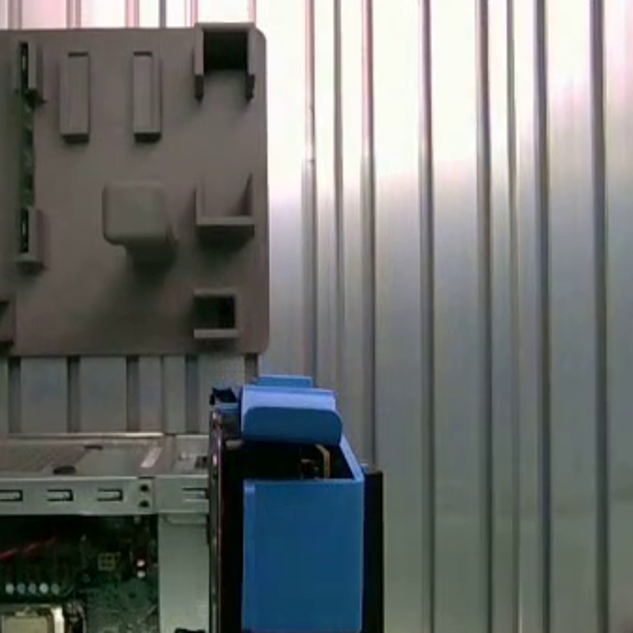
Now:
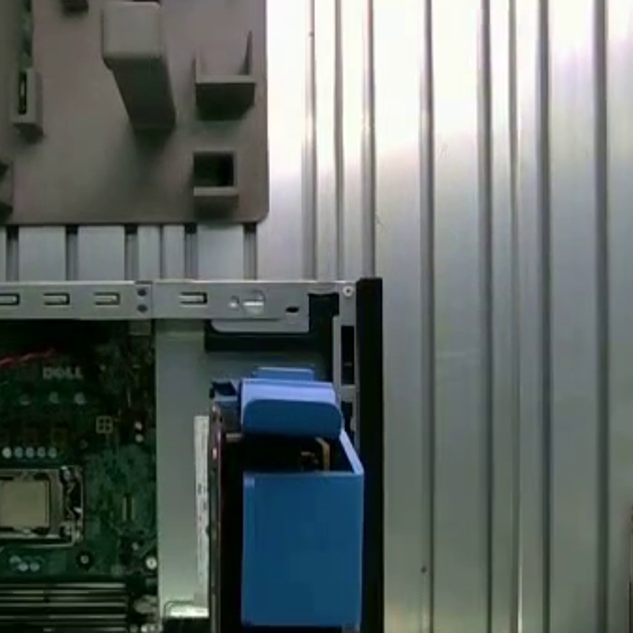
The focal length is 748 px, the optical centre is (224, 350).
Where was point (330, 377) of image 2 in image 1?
hidden
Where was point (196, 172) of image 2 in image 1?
[197, 309]
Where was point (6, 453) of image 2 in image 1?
[9, 588]
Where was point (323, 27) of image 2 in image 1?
[323, 156]
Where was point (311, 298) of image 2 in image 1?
hidden
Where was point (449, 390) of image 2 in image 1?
[449, 518]
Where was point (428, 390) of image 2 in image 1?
[428, 518]
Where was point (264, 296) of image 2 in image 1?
hidden
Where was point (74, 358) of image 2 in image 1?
hidden
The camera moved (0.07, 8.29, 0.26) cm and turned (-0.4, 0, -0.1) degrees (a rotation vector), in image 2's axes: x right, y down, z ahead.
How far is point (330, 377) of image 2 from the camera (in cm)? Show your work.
In image 1: hidden, so can't triangulate
Depth ≈ 34.0 cm
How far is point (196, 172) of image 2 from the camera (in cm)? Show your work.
In image 1: (197, 309)
Lens distortion: small
Corrected for the turn = (197, 309) rotated by (0.4, 0, 0.1) degrees = (197, 304)
Parallax in y = 304 - 172 = 132 px
Pixels from centre = 304 - 350 = -46 px
Depth = (focal length × move down - pixels from centre × move ahead) / parallax = (748 × 8.29 - (-46) × 0.26) / 132 = (6200.92 - (-11.96)) / 132 = 6212.88 / 132 = 47.1 cm
